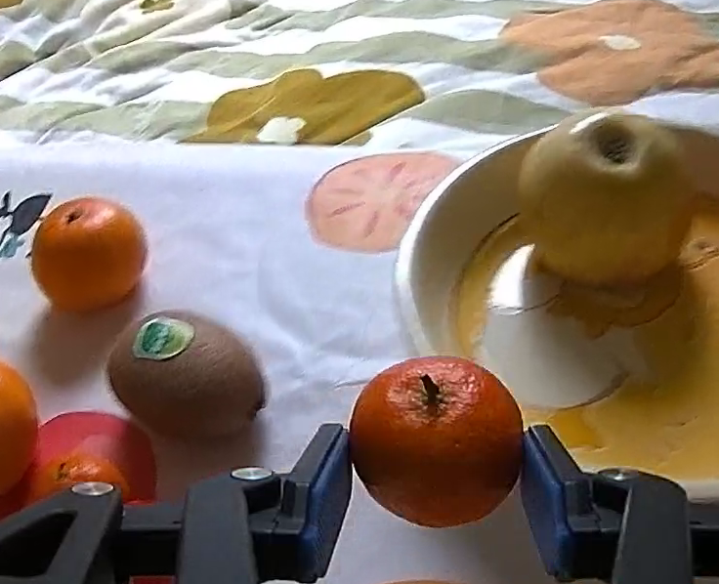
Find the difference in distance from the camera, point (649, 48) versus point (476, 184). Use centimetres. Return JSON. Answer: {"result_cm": 46.5}
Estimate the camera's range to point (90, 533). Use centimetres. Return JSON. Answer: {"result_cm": 8.0}
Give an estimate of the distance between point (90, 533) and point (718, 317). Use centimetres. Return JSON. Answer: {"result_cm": 25.3}
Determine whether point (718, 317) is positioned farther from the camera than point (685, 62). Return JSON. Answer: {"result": false}
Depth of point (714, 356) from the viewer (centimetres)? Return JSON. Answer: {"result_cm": 25.1}
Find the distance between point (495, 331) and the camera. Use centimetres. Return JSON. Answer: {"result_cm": 27.9}
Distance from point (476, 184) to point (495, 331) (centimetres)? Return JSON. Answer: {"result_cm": 6.9}
